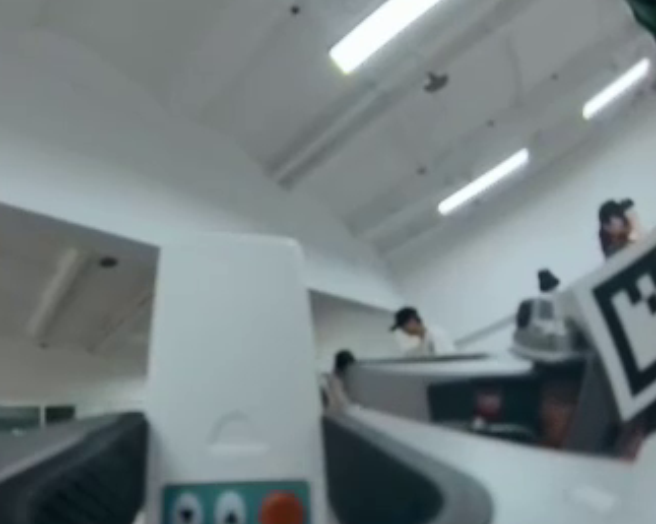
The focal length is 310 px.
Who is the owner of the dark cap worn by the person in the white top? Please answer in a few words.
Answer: The photo cannot show that.
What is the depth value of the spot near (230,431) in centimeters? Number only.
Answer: 8
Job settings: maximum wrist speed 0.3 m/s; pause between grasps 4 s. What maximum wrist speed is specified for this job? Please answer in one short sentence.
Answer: The maximum wrist speed is 0.3 m/s.
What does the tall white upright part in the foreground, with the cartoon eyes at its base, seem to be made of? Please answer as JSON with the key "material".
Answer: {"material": "plastic"}
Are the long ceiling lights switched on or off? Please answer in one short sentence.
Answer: The long ceiling lights are switched on.
